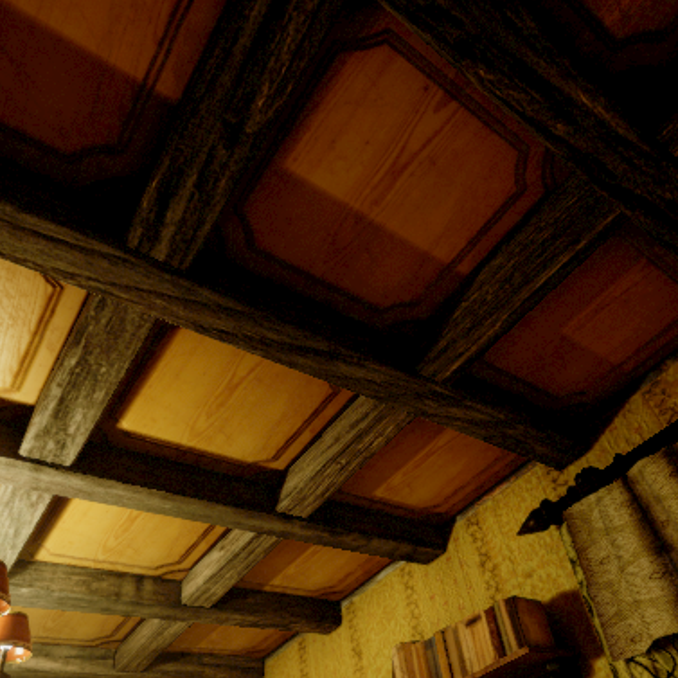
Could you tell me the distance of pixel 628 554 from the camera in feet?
5.23

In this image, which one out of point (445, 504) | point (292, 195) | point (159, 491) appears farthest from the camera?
point (445, 504)

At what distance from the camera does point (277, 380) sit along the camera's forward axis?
72.1 inches

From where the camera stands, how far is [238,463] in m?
2.09

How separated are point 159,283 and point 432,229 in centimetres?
69

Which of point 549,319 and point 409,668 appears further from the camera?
point 409,668

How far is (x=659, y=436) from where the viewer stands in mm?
1708

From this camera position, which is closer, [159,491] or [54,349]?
[54,349]

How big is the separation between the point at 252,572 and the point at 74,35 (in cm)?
226

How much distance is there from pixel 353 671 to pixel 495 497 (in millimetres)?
1209

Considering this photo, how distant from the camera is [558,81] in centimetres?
117

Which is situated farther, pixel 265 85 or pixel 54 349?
pixel 54 349

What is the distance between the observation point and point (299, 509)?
2152 mm

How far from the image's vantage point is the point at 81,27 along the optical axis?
3.81 ft

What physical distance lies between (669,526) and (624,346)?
63cm

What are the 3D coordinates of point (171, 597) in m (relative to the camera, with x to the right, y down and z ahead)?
(-0.75, 1.18, 2.56)

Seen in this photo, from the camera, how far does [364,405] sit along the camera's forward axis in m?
1.88

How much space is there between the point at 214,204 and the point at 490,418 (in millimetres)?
1124

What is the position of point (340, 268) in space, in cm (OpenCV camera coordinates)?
(1, -18, 157)

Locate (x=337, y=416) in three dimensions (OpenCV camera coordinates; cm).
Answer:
(0, 28, 198)

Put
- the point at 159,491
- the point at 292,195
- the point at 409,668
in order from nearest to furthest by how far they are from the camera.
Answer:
the point at 292,195 < the point at 159,491 < the point at 409,668

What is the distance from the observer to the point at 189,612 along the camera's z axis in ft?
8.55

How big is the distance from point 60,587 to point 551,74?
2.48m
